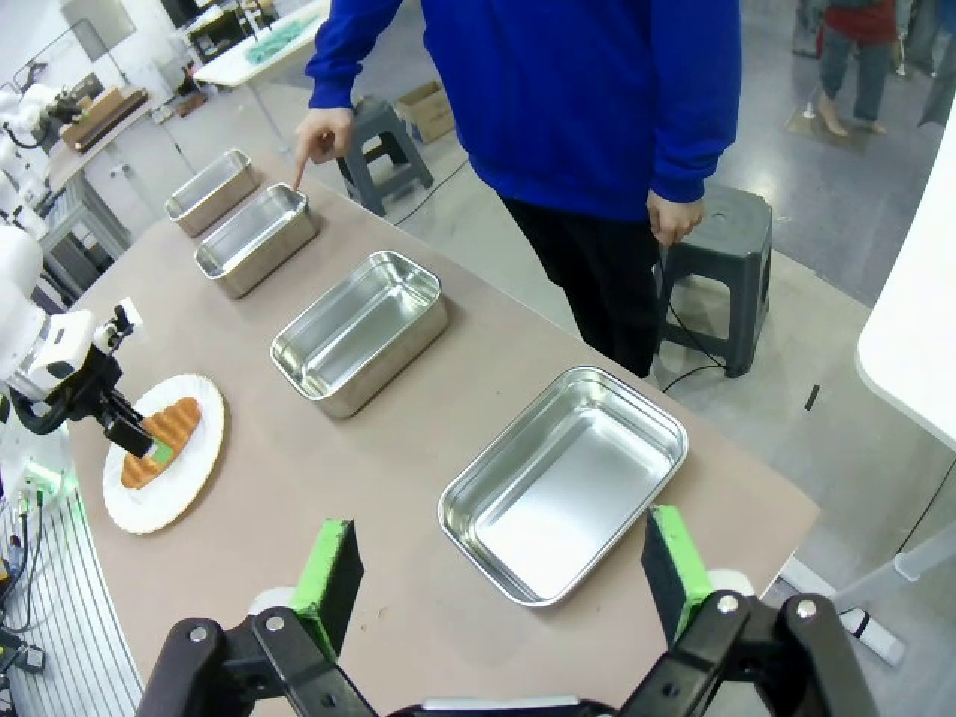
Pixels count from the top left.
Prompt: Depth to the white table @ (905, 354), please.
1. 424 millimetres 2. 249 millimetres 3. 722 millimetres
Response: 1.

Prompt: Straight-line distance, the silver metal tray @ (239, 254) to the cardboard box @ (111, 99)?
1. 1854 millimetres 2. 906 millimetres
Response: 1.

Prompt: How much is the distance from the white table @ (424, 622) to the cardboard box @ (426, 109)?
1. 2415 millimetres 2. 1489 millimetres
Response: 1.

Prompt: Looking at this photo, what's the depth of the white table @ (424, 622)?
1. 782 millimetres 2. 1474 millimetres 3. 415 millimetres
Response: 3.

